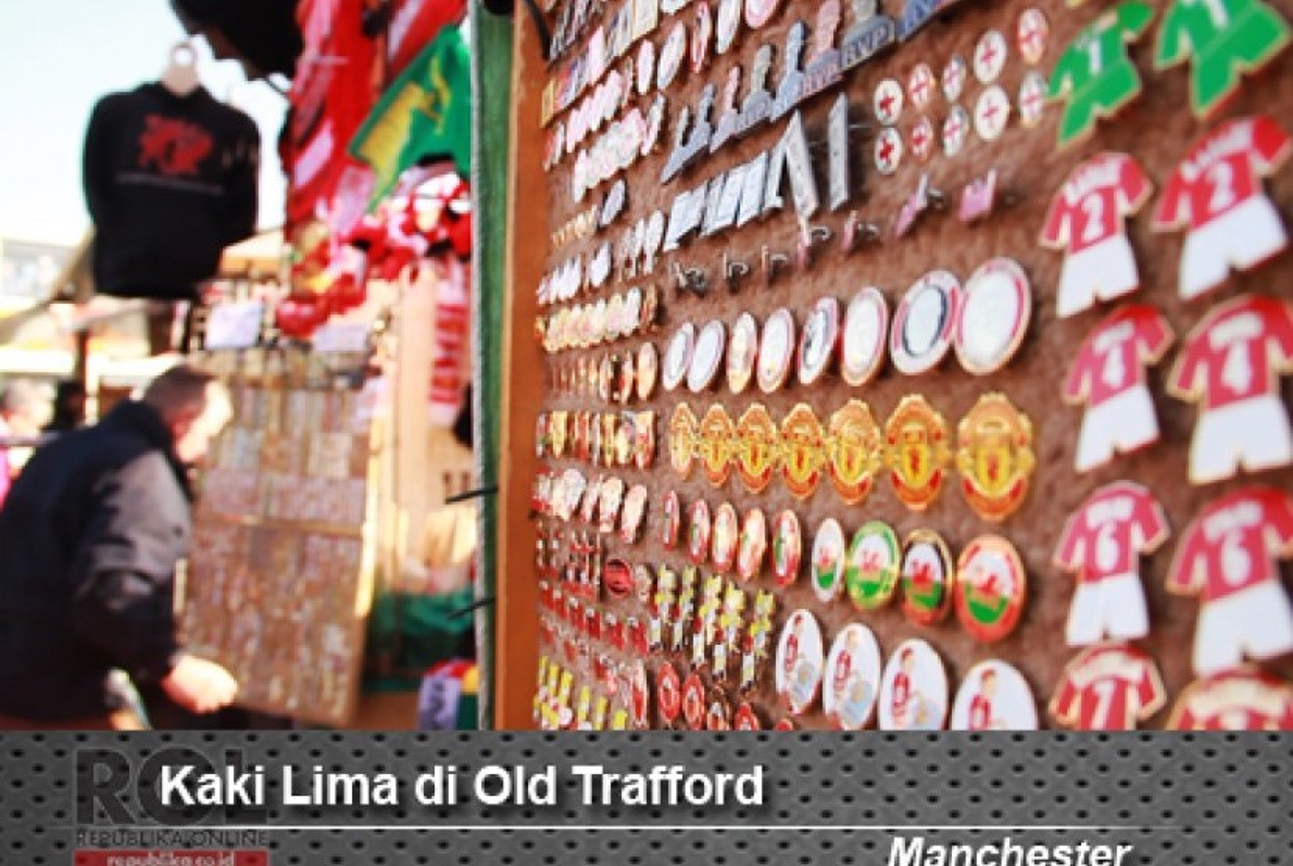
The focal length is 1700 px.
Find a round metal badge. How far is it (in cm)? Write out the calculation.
Position in the image: (993, 316)
Edges: (977, 374), (1010, 259)
Apparent size = √((1010 − 977)² + (374 − 259)²) = 120 px
Real size ≈ 2.8 cm
Distance = focal length × real size / apparent size = 1700 × 2.8 / 120 = 39.7 cm
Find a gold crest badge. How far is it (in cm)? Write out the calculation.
Position in the image: (994, 457)
Edges: (994, 394), (996, 521)
Apparent size = √((996 − 994)² + (521 − 394)²) = 127 px
Real size ≈ 2.9 cm
Distance = focal length × real size / apparent size = 1700 × 2.9 / 127 = 38.8 cm
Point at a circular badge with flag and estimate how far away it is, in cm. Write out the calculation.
Position in the image: (990, 587)
Edges: (988, 642), (991, 536)
Apparent size = √((991 − 988)² + (642 − 536)²) = 106 px
Real size ≈ 2.5 cm
Distance = focal length × real size / apparent size = 1700 × 2.5 / 106 = 40.1 cm
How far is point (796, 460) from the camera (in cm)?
48.9
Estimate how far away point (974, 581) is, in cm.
40.4
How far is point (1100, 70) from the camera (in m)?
0.366
